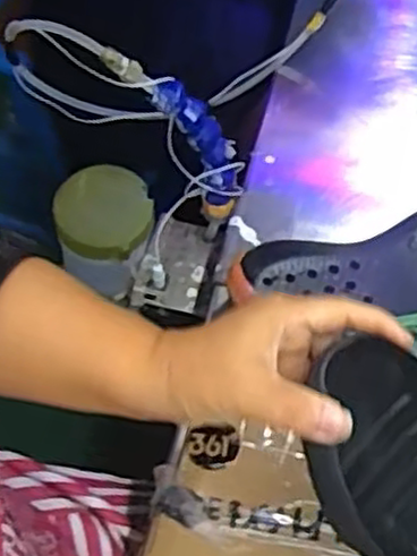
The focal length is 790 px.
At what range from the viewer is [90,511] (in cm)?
58.5

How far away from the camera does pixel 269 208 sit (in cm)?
64.0

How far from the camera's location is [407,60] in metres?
0.72

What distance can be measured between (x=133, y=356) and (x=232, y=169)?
9.05 inches

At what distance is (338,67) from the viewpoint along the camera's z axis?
74.6cm

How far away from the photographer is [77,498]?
23.24 inches

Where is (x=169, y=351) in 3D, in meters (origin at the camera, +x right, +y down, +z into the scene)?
(-0.018, 0.035, 0.400)

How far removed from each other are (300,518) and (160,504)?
8.7 cm

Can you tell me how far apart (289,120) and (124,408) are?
0.56 meters

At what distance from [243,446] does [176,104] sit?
233mm

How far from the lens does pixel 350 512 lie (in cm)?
38.2

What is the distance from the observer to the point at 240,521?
20.00 inches

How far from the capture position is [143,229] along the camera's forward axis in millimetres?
627

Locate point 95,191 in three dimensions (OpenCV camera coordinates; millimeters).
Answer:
(-86, -68, 630)

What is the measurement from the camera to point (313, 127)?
91.0 cm

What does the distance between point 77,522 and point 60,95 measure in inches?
13.57

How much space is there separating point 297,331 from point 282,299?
0.71 inches

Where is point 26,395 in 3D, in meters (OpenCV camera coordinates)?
(-0.092, 0.059, 0.436)
